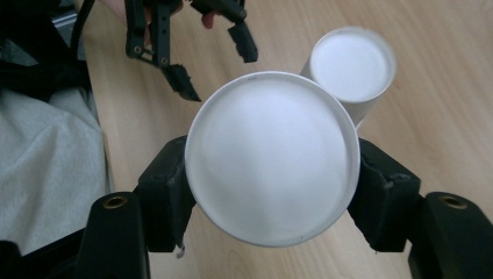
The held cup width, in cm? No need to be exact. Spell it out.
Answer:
Five centimetres.
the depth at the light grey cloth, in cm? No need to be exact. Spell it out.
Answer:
Thirty centimetres.
